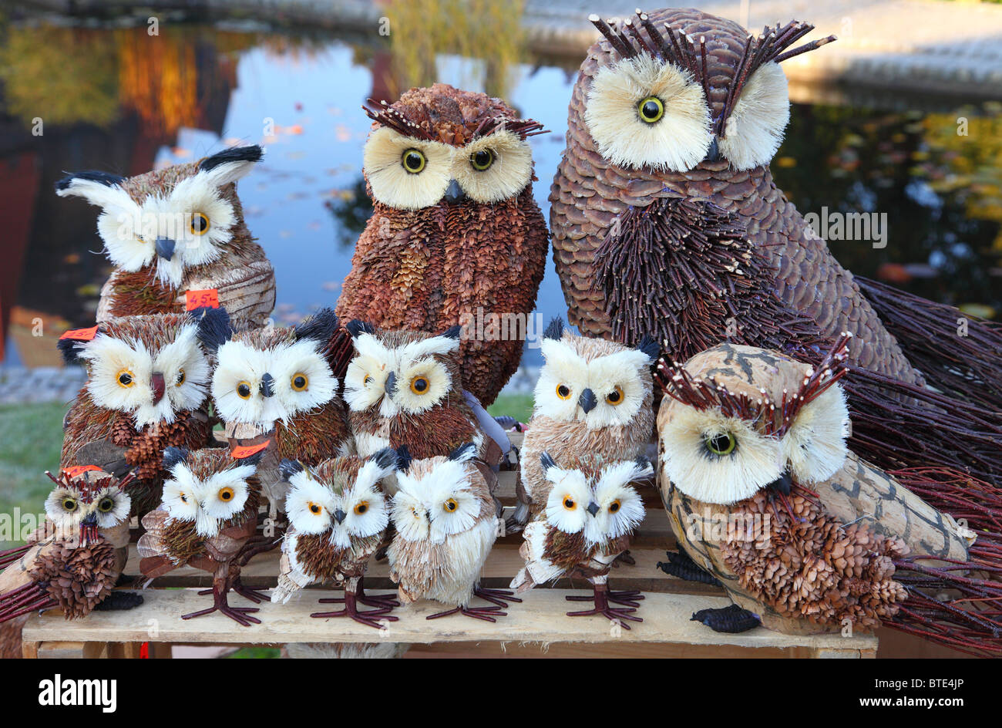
Measured from the camera, the owl's white facial disc near x=284, y=385 is 995 mm away.
Measured from the camera, the spot at pixel x=935, y=599 is 949 mm away.
Measured from the camera, the wooden slat near x=421, y=631 is 975 mm away.
Measured from the camera, the large brown owl figurine near x=451, y=227 is 1060 mm away.
Measured from the camera, the wooden crate is 974 mm away.
Measured from the camera, the spot at pixel x=72, y=577 is 977 mm away.
From the lens, the spot at pixel x=454, y=439 is about 1019 mm away.
